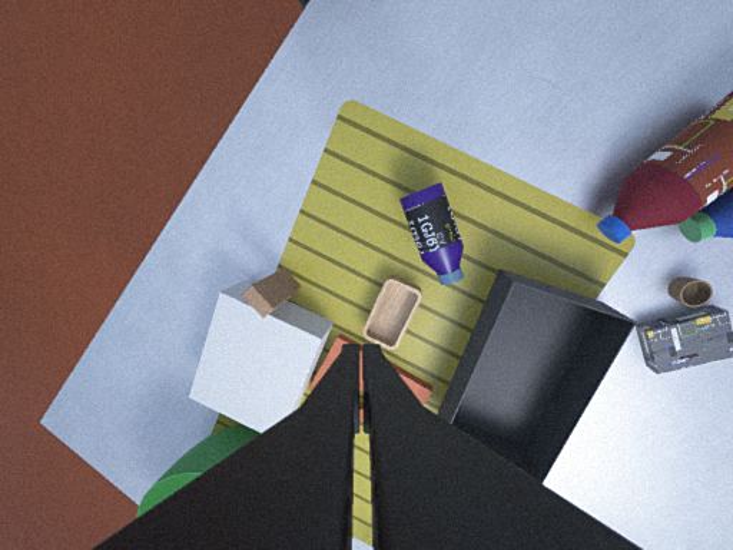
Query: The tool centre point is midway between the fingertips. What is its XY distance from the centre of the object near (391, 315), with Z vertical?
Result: 9 centimetres.
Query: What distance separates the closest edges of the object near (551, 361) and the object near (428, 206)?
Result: 4 centimetres.
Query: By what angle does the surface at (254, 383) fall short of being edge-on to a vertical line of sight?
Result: 90°.
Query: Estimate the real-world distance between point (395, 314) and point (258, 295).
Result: 18 centimetres.
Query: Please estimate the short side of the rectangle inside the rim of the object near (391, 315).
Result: 4 centimetres.
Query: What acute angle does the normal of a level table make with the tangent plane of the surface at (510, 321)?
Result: 90°.
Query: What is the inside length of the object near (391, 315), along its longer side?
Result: 8 centimetres.
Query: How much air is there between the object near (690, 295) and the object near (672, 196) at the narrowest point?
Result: 8 centimetres.
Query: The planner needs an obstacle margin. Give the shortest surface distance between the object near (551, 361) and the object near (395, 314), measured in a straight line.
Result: 8 centimetres.
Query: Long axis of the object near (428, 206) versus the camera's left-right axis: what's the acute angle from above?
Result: 68°.
